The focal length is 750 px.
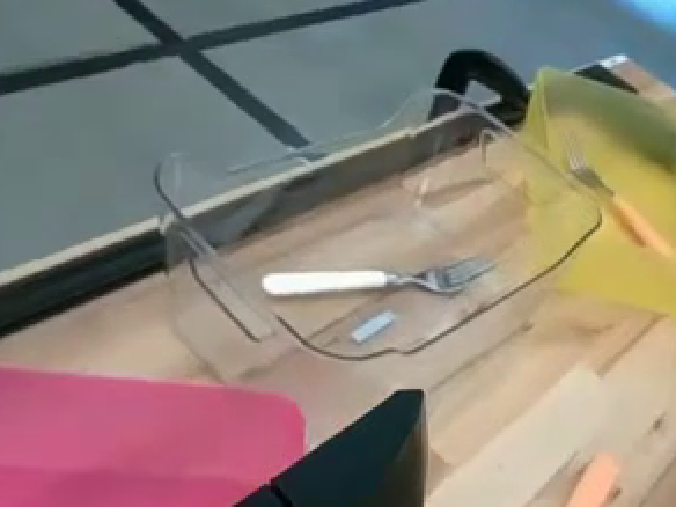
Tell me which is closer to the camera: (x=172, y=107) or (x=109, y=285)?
(x=109, y=285)

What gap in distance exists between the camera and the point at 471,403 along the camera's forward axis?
486 mm

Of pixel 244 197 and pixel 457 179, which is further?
pixel 457 179

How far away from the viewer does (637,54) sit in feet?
10.115

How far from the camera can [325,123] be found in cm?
216.8

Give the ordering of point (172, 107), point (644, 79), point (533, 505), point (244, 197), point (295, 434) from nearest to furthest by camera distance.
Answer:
1. point (295, 434)
2. point (533, 505)
3. point (244, 197)
4. point (644, 79)
5. point (172, 107)

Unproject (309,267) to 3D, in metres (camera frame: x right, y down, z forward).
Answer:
(-0.018, 0.010, 0.550)

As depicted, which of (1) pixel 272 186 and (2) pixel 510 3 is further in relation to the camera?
(2) pixel 510 3

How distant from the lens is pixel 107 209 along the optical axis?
1.744 m

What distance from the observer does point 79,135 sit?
75.25 inches

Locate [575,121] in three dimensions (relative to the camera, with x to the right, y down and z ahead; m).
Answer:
(0.245, -0.138, 0.753)

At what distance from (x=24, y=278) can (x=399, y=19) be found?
2467 millimetres

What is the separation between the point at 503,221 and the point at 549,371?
164 mm

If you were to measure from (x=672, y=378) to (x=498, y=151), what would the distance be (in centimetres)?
28.0

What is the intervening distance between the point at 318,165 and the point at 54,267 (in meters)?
0.209

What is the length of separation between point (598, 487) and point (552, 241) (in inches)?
9.59

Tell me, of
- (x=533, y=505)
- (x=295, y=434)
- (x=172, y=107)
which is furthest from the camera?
(x=172, y=107)

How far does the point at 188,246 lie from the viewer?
0.525 m

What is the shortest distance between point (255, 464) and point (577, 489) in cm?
19.6

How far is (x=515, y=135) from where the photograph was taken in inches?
27.81

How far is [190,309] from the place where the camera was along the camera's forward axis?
501 mm

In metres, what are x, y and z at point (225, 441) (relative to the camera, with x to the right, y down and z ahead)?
(-0.056, 0.098, 0.404)

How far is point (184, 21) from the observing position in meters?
2.389
